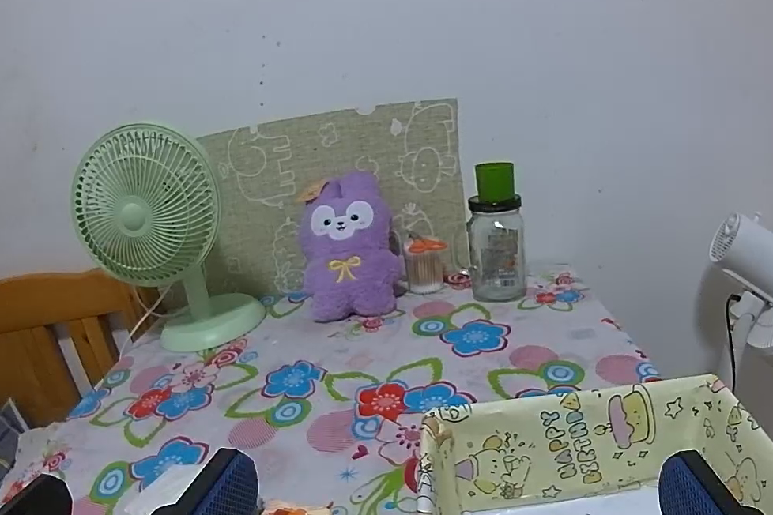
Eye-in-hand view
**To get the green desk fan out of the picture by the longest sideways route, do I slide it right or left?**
Right

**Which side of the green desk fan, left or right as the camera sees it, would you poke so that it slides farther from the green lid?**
Right

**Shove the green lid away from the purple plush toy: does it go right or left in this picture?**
Right

